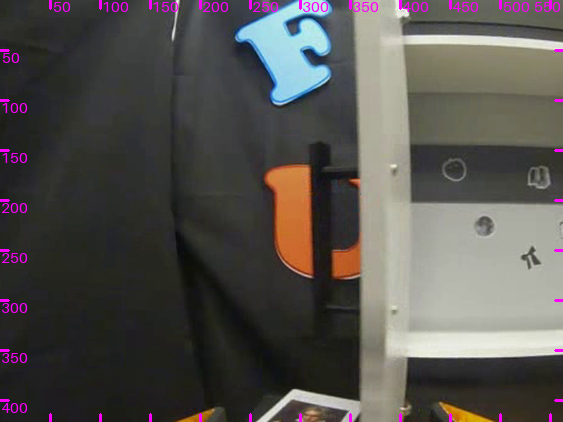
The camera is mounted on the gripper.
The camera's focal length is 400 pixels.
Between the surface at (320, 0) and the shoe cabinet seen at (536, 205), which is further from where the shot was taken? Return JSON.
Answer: {"answer": "surface at (320, 0)"}
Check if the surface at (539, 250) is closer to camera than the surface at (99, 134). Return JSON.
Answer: {"answer": true}
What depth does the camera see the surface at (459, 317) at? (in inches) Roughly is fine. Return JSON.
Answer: {"answer_in": 25}
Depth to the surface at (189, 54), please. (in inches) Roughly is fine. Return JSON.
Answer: {"answer_in": 38}
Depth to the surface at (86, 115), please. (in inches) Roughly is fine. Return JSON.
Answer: {"answer_in": 30}
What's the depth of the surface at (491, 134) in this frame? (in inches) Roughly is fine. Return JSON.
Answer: {"answer_in": 24}
